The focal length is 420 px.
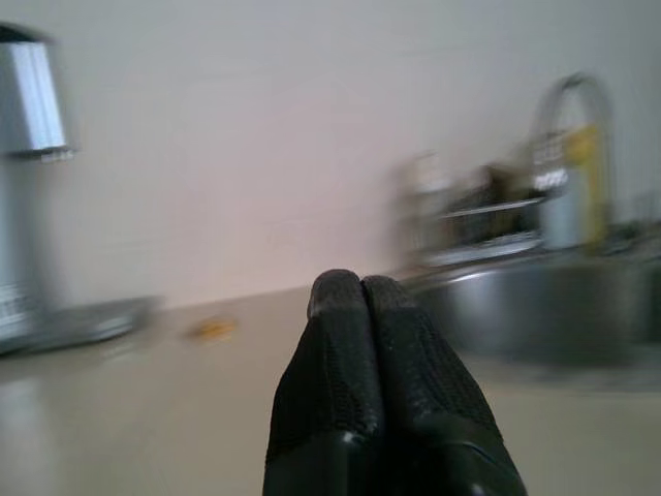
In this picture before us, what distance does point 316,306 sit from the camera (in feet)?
0.266

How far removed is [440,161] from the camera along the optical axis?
0.698 meters

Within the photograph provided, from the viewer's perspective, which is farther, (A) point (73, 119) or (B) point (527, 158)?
(B) point (527, 158)

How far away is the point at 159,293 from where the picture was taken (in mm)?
657

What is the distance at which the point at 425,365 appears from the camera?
0.207ft

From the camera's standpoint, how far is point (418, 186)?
0.649m

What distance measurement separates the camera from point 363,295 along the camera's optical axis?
87 mm

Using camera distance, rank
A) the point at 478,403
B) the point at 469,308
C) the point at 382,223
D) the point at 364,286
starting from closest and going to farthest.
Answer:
the point at 478,403 → the point at 364,286 → the point at 469,308 → the point at 382,223

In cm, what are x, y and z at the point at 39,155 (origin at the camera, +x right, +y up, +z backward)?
(-38.7, 12.1, -55.4)

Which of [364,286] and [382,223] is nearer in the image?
[364,286]

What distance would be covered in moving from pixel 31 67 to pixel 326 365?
0.634 meters

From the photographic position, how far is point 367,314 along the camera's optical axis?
0.252ft

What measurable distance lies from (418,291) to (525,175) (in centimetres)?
30.1

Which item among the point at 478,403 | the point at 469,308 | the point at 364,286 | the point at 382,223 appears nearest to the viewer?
the point at 478,403

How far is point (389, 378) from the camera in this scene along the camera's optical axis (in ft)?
0.206

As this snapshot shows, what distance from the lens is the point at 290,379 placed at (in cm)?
6.8

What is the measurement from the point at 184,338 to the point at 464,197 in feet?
1.460

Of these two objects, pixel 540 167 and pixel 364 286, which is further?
pixel 540 167

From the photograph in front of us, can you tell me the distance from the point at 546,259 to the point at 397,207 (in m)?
0.242

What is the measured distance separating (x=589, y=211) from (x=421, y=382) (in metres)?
0.719

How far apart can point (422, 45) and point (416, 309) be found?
0.744m

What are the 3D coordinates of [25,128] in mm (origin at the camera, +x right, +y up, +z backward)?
(-382, 147, -521)

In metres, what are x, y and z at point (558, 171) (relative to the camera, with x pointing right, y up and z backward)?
(0.356, 0.119, -0.652)
